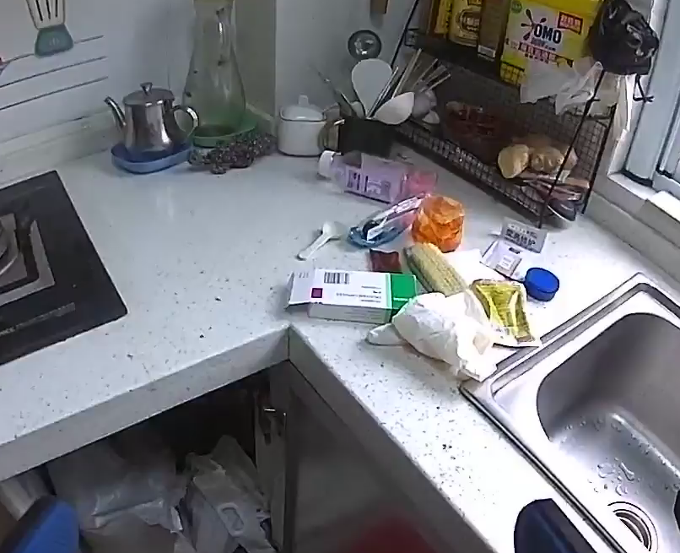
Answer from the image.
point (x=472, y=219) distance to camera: 73.0cm
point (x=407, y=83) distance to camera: 83.0cm
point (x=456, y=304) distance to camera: 51.1cm
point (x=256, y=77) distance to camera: 87.8cm
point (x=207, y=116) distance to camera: 82.7cm
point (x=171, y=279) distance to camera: 55.7cm
